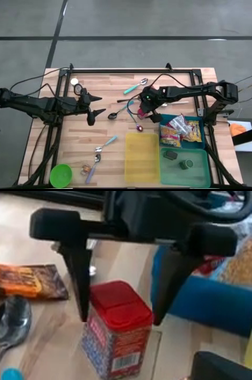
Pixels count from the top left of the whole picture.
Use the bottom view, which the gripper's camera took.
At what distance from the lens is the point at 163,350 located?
0.44 m

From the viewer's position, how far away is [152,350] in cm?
43.3

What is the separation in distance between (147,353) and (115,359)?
0.08 metres

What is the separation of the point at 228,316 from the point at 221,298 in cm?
2.9

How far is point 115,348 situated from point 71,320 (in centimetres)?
11.8

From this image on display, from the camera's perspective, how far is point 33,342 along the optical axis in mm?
412

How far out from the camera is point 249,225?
20.49 inches

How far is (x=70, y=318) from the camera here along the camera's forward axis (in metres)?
0.45

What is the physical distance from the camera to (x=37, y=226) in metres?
0.31

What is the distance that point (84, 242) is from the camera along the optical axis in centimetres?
33.1

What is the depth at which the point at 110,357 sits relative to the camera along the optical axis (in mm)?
354

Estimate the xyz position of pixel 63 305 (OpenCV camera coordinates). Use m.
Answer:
(-0.080, 0.025, 0.471)

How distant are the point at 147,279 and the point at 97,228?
21.5 cm

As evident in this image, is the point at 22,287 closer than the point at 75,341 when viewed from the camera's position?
No

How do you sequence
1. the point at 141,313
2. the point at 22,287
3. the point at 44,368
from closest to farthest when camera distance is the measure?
the point at 141,313
the point at 44,368
the point at 22,287

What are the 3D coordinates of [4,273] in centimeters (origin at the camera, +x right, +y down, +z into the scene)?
(-15.7, -1.5, 46.8)

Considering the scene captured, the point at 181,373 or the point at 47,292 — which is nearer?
the point at 181,373
